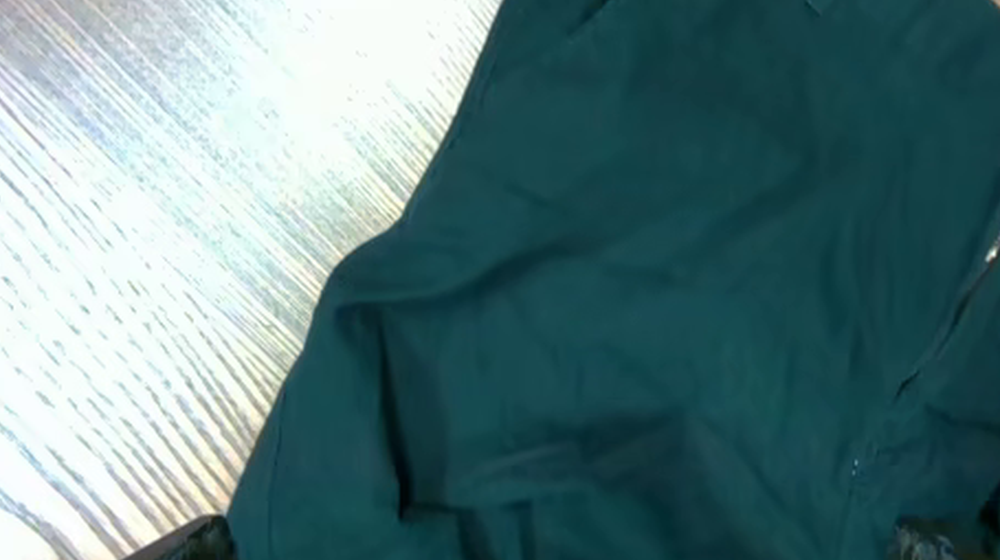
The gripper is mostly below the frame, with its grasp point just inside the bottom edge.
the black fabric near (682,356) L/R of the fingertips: Right
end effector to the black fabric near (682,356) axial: 0.20 metres
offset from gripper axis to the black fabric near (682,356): 0.05 metres to the right, 0.09 metres down
